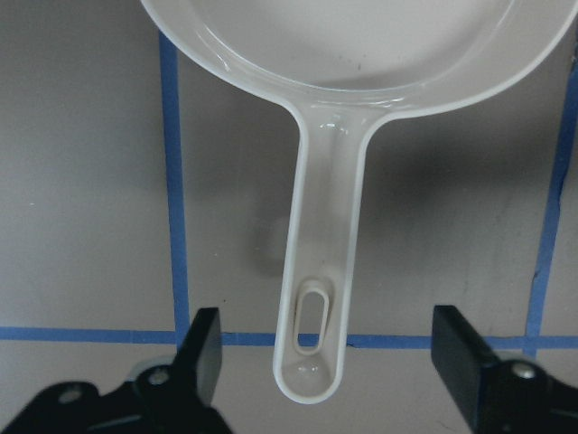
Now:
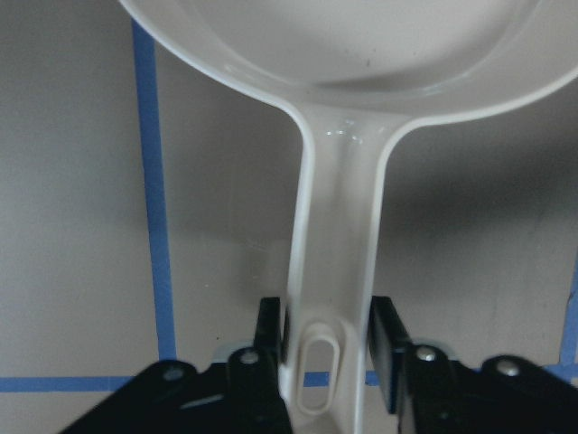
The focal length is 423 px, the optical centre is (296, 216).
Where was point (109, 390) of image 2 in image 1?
[131, 342]
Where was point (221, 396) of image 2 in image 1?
on the gripper
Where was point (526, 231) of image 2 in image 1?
[495, 216]
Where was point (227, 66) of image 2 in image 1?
[237, 68]
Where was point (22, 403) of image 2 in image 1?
[58, 351]
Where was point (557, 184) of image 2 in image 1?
[522, 175]
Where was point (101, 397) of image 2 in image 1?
[124, 348]
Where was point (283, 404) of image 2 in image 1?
on the gripper
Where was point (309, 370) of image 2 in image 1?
[302, 331]
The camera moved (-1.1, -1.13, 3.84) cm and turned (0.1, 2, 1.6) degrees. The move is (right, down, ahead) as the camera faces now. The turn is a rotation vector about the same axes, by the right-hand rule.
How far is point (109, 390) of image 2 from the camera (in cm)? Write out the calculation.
Match in image 1: (131, 342)
Lens distortion: small
With the camera's turn undone = (131, 342) rotated by (-0.1, -2, -1.6) degrees = (117, 349)
Parallax in y = 349 - 390 = -41 px
Pixels from centre = 349 - 216 = 133 px
Depth = (focal length * move down - pixels from centre * move ahead) / parallax = (423 * (-1.13) - 133 * 3.84) / (-41) = (-477.99 - 510.72) / (-41) = -988.71 / (-41) = 24.1 cm
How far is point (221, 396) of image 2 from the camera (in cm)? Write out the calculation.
Match in image 1: it moves with the camera, so can't triangulate
Estimated depth: about 10.1 cm
